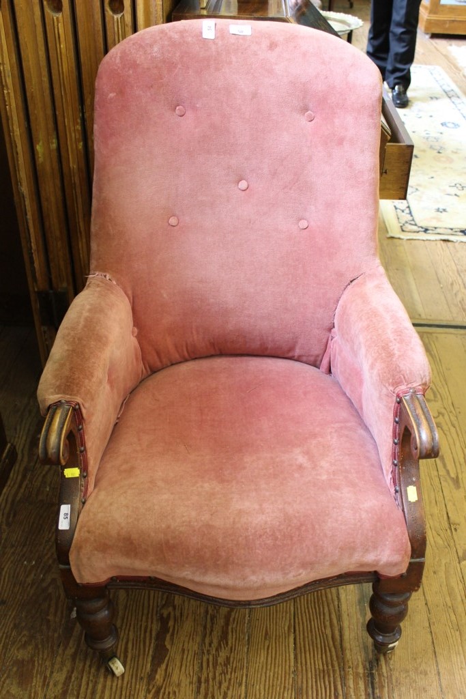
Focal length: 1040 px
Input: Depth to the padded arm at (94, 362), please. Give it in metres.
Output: 1.71 m.
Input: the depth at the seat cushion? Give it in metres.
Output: 1.67 m.
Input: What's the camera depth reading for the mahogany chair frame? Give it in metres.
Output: 1.71 m.
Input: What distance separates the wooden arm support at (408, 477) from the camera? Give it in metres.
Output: 1.67 m.
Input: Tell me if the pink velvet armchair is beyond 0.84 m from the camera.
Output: Yes.
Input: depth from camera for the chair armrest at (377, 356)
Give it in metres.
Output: 1.73 m.
